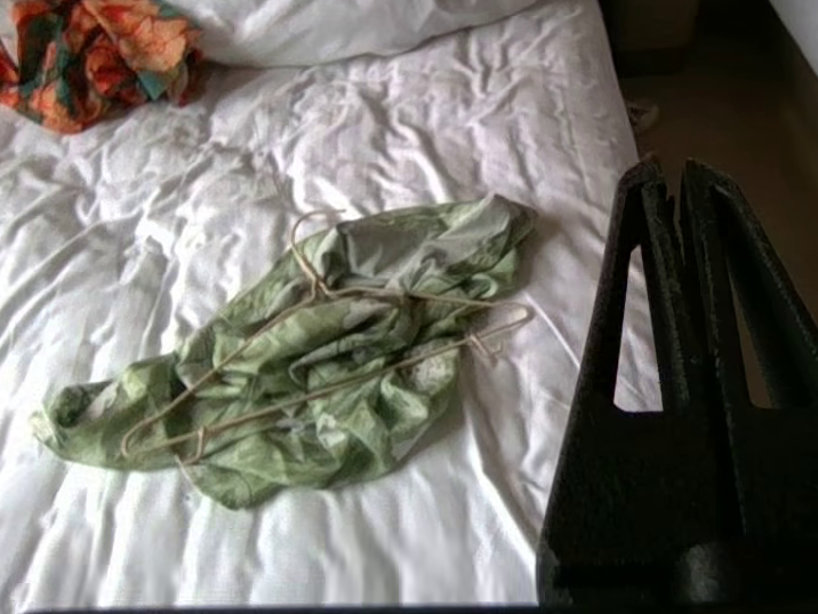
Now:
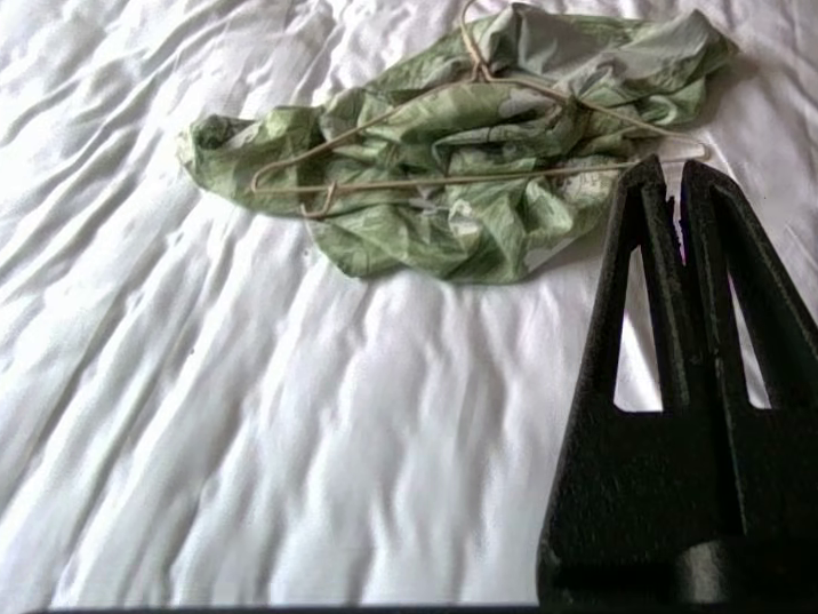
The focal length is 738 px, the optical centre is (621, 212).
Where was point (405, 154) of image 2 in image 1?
[265, 385]
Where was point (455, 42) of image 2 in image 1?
[289, 265]
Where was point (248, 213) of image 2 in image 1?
[121, 474]
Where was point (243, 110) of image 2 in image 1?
[94, 371]
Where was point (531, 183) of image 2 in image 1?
[384, 381]
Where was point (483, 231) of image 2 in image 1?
[350, 437]
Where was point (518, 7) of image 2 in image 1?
[341, 226]
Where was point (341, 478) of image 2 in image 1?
out of view
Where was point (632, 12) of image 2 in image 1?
[443, 194]
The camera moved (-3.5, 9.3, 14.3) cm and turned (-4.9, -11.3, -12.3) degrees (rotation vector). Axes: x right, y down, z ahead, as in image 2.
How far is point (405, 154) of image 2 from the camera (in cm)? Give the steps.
Same point in image 1: (265, 385)
Lens distortion: small
Without the rotation = (265, 385) rotated by (4.9, 11.3, 12.3) degrees = (414, 252)
Shift in y = 252 - 154 = 98 px
Pixels from centre = 252 - 212 = 40 px
Depth = (focal length * move down - pixels from centre * move ahead) / shift = (738 * 9.3 - 40 * 14.3) / 98 = (6863.4 - 572) / 98 = 6291.4 / 98 = 64.2 cm
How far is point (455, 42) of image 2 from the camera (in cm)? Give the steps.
Same point in image 1: (289, 265)
Lens distortion: small
Without the rotation = (289, 265) rotated by (4.9, 11.3, 12.3) degrees = (454, 148)
Shift in y = 148 - 42 = 106 px
Pixels from centre = 148 - 212 = -64 px
Depth = (focal length * move down - pixels from centre * move ahead) / shift = (738 * 9.3 - (-64) * 14.3) / 106 = (6863.4 - (-915.2)) / 106 = 7778.6 / 106 = 73.4 cm
